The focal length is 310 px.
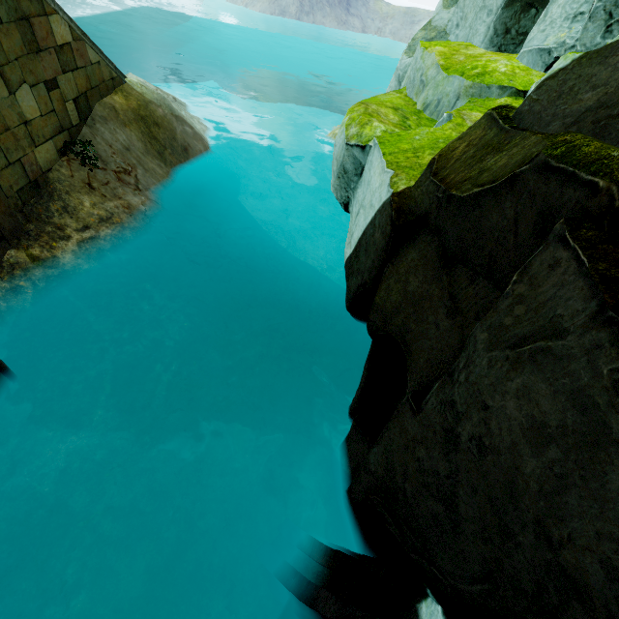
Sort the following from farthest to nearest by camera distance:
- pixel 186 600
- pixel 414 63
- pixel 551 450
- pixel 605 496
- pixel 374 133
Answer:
pixel 414 63 > pixel 374 133 > pixel 186 600 > pixel 551 450 > pixel 605 496

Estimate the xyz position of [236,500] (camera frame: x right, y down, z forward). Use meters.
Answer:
(-0.89, 2.33, 3.77)

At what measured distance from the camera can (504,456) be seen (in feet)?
4.61

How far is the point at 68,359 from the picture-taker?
4.43m

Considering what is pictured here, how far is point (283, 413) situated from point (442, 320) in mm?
3004

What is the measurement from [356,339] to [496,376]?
4285mm

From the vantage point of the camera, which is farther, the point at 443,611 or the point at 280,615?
the point at 280,615

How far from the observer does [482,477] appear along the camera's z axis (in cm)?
154

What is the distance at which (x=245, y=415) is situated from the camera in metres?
4.50

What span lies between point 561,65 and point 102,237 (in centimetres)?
661

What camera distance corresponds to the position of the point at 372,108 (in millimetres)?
5164

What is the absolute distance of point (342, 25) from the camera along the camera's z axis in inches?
1366

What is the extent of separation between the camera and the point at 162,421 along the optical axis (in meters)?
4.24

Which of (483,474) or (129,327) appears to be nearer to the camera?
(483,474)

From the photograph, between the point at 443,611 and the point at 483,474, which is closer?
the point at 483,474

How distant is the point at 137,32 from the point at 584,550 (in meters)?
56.3

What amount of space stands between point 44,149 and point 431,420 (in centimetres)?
713

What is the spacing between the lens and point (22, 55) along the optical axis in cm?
467

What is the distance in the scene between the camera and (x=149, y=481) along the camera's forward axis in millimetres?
3748

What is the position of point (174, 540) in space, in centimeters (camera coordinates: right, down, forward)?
(-149, 255, 342)

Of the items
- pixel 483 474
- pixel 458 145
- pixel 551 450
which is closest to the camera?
pixel 551 450

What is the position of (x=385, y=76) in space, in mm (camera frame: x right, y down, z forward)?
(7980, -24449, 32531)

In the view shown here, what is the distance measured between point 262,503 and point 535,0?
1020cm
